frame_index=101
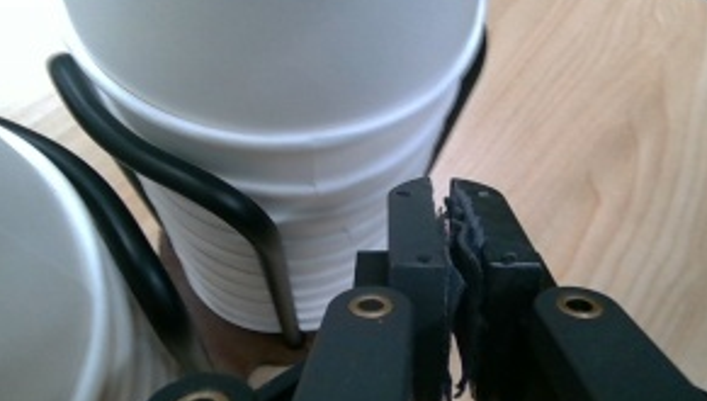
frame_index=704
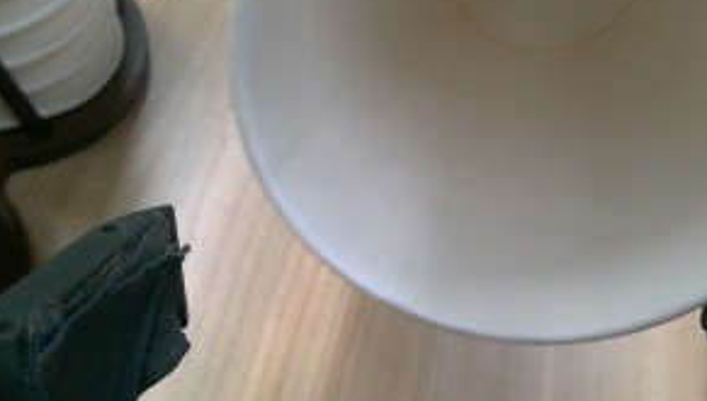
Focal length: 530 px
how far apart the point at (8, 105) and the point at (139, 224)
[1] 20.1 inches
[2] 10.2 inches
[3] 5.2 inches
[3] 5.2 inches
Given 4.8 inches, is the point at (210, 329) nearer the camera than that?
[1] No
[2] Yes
[1] No
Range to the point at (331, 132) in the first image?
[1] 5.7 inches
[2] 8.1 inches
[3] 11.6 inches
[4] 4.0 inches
[4] 4.0 inches
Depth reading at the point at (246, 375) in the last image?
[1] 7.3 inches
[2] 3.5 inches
[1] 7.3 inches
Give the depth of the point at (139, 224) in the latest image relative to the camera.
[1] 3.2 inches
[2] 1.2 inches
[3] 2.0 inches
[1] 3.2 inches
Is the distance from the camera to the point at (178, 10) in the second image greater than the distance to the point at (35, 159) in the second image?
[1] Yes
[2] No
[1] Yes
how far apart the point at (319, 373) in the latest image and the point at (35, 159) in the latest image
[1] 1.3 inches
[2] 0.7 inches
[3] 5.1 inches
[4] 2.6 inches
[3] 5.1 inches
